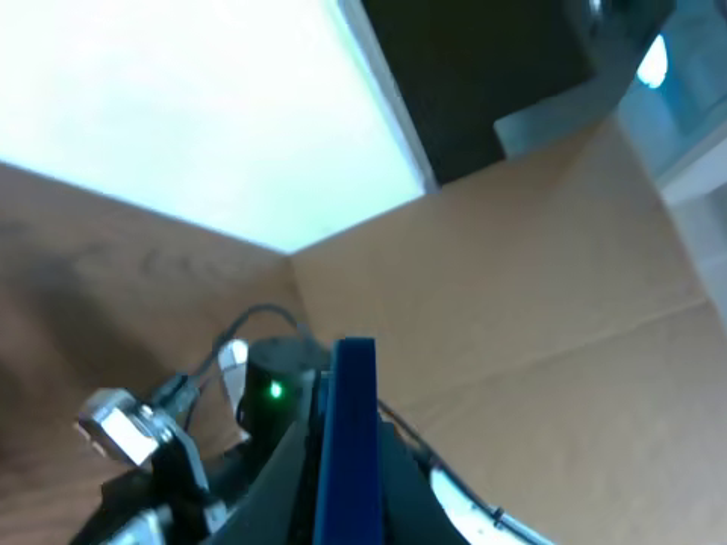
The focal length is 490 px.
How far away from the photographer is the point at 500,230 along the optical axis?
1022 mm

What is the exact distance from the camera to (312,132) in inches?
24.89

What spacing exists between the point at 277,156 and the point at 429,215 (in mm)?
484

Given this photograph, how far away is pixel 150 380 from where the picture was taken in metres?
0.574

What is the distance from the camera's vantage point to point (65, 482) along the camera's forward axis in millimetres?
421

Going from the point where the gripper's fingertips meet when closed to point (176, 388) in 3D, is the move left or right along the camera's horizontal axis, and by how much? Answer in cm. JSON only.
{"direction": "left", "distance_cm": 12.0}

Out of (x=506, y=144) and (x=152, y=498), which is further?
(x=506, y=144)

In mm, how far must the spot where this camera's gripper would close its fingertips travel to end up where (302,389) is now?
226

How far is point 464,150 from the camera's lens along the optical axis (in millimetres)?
952

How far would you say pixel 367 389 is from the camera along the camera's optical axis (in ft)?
0.276

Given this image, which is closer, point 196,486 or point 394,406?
point 196,486

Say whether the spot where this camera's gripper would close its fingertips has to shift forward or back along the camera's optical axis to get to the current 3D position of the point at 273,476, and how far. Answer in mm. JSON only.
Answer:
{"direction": "back", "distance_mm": 25}

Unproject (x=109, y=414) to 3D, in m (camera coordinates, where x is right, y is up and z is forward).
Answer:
(-0.141, -0.079, 0.267)

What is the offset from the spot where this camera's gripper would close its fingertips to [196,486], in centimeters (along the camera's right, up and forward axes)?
(-9.4, -9.2, 18.9)

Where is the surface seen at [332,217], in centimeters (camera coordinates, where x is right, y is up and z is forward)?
(-6.4, 11.3, 100.8)

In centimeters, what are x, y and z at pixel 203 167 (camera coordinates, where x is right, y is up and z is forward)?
(-20.8, 13.7, 63.3)

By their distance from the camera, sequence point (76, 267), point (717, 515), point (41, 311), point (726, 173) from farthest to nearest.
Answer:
point (726, 173)
point (717, 515)
point (76, 267)
point (41, 311)

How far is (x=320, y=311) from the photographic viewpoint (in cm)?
113.3

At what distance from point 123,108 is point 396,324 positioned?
72.6cm

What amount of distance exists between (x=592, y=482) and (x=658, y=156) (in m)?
2.746

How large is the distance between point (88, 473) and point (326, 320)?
70.4cm

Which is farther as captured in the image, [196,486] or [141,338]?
[141,338]

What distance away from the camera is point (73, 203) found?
563mm

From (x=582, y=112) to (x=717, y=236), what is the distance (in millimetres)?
2591

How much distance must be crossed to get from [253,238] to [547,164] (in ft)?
2.011

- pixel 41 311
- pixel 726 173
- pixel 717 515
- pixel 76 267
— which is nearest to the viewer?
pixel 41 311

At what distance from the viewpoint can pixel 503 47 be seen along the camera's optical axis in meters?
0.697
